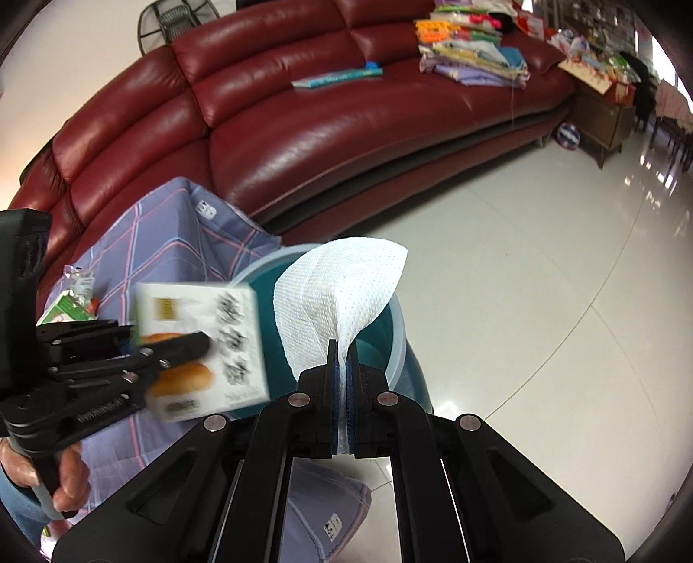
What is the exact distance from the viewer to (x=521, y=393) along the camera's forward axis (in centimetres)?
51.6

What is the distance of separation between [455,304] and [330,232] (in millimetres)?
405

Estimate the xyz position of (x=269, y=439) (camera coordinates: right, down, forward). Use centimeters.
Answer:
(-1.9, 4.3, 6.2)

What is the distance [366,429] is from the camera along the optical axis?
0.073m

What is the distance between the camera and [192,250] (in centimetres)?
33.7

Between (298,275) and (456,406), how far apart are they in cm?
57.6

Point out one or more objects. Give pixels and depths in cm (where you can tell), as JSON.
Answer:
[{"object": "red leather sofa", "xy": [347, 121], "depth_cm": 55.4}, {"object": "box", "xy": [220, 368], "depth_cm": 17.6}, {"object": "bin", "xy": [390, 347]}, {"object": "white paper towel", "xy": [342, 282], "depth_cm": 15.0}]

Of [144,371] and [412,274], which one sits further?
[412,274]

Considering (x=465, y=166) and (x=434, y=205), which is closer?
(x=465, y=166)

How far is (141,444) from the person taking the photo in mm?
174

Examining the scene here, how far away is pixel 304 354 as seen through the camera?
16.0cm

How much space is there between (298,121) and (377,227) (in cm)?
45.7

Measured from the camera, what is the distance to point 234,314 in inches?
7.91

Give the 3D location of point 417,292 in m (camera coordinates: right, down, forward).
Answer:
(0.226, 0.029, 0.741)

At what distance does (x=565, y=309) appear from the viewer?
1.920 feet

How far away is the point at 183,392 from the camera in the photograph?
15.1 centimetres

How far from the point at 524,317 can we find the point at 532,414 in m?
0.276
